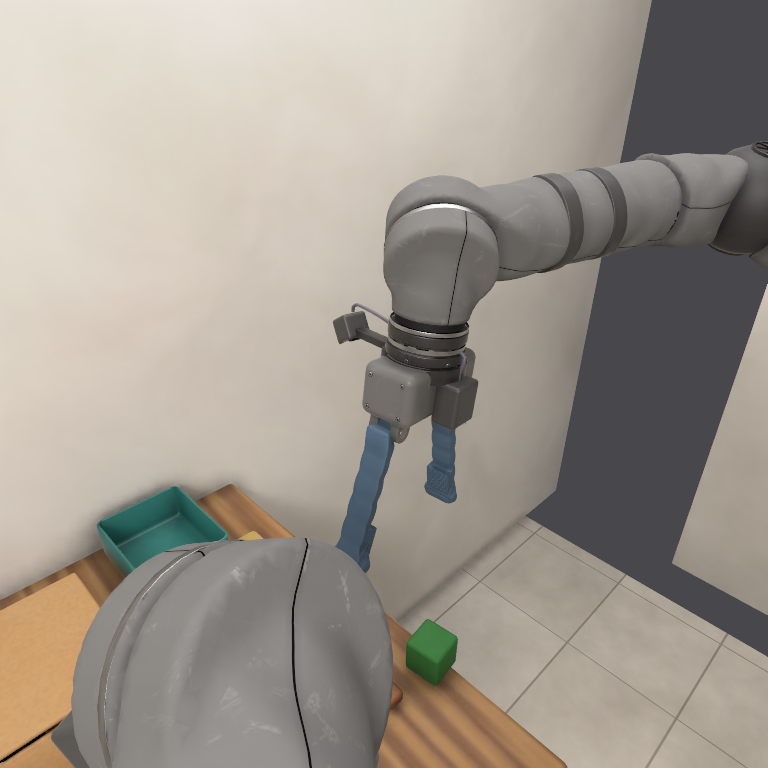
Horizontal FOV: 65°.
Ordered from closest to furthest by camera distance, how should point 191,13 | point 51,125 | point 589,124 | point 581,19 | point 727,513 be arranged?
point 51,125 → point 191,13 → point 581,19 → point 589,124 → point 727,513

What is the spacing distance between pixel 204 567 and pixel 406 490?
1.33m

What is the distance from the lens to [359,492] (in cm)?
48.2

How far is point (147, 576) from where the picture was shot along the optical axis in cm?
19.0

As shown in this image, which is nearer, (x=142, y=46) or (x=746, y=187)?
(x=746, y=187)

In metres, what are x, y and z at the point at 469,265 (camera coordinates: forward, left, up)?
(0.423, -0.060, 0.083)

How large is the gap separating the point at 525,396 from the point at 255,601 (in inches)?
65.23

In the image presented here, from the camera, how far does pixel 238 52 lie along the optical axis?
793mm

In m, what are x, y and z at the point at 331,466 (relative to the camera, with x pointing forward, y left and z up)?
(1.242, 0.108, -0.170)

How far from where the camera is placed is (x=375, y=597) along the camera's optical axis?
0.20 meters

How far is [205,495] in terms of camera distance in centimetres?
102.8

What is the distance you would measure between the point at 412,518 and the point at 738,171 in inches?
46.61

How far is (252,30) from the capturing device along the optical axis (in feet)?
2.61

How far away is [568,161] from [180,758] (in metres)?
1.55

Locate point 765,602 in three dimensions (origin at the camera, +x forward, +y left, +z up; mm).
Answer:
(1734, -1100, -630)

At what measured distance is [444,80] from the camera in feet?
3.52

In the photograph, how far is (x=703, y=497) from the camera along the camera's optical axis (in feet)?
5.78

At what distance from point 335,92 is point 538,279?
0.82m

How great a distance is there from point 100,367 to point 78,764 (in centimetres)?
63.3

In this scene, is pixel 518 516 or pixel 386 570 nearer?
pixel 386 570

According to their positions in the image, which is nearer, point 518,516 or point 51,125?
point 51,125

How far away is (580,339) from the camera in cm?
189.2

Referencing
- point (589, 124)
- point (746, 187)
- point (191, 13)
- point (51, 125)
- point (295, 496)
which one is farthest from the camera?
point (589, 124)
